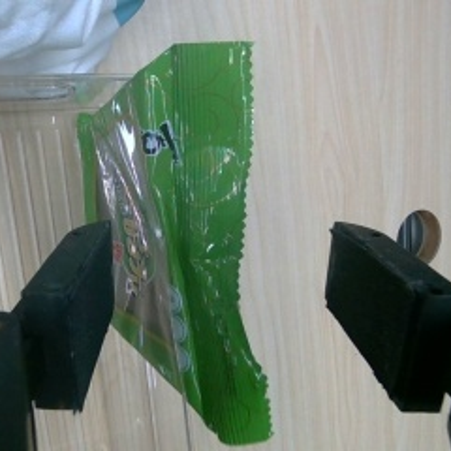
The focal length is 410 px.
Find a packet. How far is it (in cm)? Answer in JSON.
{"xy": [164, 139], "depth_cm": 11.4}
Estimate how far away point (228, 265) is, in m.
0.118
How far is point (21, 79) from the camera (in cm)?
21.2
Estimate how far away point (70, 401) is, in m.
0.073
